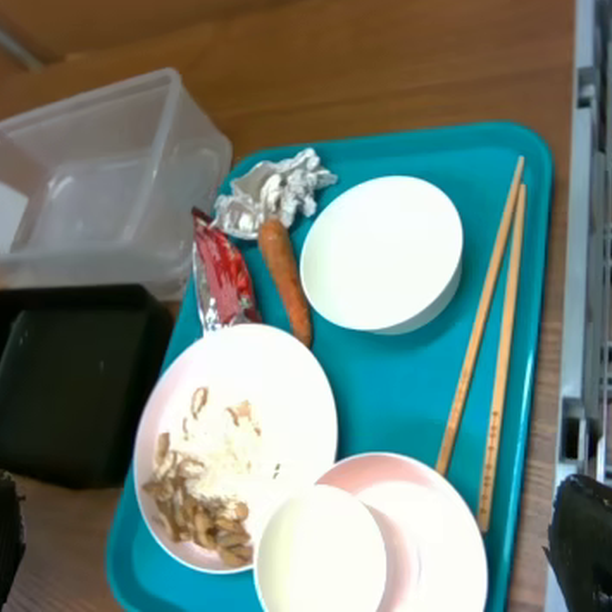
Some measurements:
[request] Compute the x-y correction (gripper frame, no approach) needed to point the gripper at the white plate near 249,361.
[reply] Go 3.1 cm left and 16.5 cm down.
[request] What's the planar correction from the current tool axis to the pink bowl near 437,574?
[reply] It's 8.1 cm right and 18.8 cm down in the gripper's frame.
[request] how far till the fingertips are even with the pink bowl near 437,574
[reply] Something like 14.0 cm.
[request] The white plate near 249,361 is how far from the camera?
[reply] Depth: 45.8 cm.
